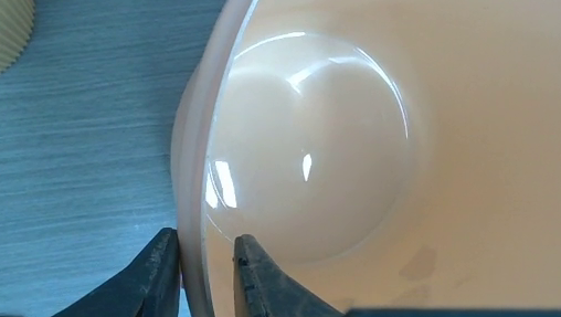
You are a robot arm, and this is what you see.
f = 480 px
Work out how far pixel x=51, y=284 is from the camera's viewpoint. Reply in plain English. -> Seen from the camera, pixel x=51, y=284 lies at a depth of 331 mm.
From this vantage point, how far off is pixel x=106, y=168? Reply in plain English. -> The distance between the lens and pixel x=106, y=168 is 337 mm.
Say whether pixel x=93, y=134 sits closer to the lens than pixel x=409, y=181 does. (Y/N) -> N.
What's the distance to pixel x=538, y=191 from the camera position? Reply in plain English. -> Along the camera's viewing axis, pixel x=538, y=191 is 245 mm out.
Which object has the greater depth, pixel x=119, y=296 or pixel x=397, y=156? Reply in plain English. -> Of pixel x=119, y=296 and pixel x=397, y=156, the one farther from the camera is pixel x=397, y=156.
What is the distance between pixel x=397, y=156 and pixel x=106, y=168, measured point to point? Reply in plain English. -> The distance of pixel x=397, y=156 from pixel x=106, y=168 is about 201 mm.
